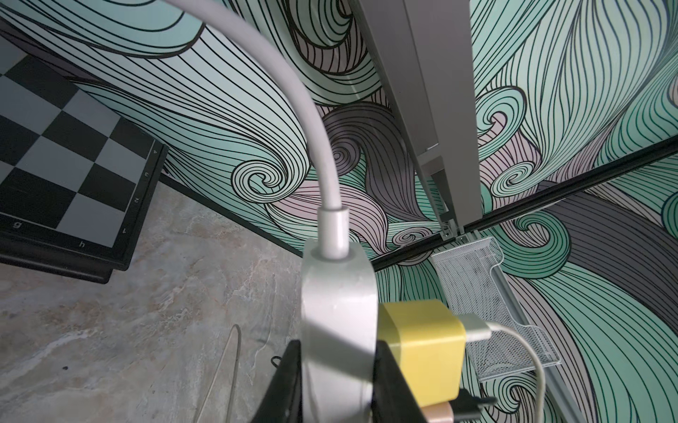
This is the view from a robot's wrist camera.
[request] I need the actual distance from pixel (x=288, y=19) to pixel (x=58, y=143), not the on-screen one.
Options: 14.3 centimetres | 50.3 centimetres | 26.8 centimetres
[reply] 26.8 centimetres
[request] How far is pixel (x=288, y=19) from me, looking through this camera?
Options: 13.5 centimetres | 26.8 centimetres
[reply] 26.8 centimetres
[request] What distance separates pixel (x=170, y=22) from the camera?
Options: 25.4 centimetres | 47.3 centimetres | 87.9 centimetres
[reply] 25.4 centimetres
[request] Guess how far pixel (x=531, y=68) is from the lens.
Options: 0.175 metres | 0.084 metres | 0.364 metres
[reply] 0.364 metres
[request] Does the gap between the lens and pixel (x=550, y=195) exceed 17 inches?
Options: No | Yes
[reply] Yes
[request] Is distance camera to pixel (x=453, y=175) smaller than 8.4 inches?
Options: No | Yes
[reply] No
